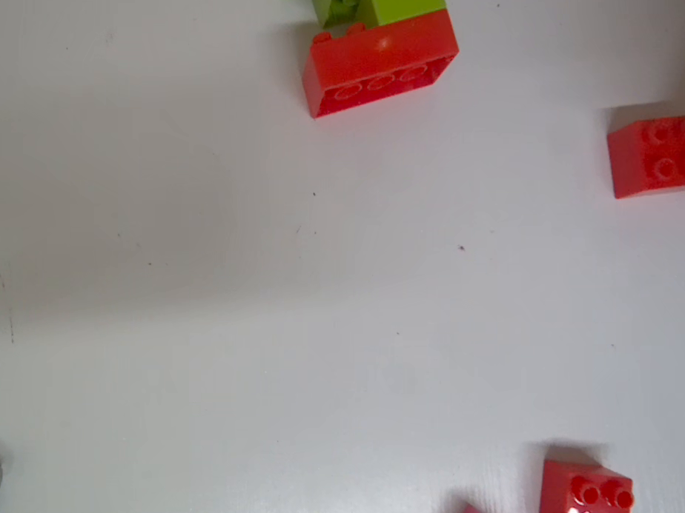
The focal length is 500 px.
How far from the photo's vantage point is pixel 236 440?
8.87 inches

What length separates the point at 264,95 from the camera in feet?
0.803

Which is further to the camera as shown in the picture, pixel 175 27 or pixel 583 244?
pixel 583 244

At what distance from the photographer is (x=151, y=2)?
239 millimetres

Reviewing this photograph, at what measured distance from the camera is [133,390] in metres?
0.219

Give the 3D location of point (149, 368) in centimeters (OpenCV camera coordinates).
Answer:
(-9.1, 4.9, 22.1)

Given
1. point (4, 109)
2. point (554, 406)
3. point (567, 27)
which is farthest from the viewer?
point (567, 27)

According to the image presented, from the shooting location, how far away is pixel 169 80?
237 millimetres

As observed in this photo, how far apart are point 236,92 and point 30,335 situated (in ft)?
0.477

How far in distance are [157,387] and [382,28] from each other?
18.1 cm

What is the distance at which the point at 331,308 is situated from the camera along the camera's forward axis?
241 millimetres

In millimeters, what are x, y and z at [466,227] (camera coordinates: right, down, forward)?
(60, -13, 258)

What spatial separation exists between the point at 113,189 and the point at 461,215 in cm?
17.0

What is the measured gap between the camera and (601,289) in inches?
10.56

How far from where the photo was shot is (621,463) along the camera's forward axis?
0.261m

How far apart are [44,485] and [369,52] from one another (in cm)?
23.3

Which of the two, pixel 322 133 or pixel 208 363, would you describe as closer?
pixel 208 363

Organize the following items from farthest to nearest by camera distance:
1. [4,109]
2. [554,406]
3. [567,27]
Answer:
[567,27], [554,406], [4,109]

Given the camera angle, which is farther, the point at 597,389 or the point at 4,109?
the point at 597,389

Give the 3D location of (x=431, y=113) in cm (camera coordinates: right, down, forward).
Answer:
(4.2, -6.6, 26.0)

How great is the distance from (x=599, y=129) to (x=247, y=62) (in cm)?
18.1

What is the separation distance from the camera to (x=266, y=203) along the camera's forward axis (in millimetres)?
240

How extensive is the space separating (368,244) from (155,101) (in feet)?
0.398
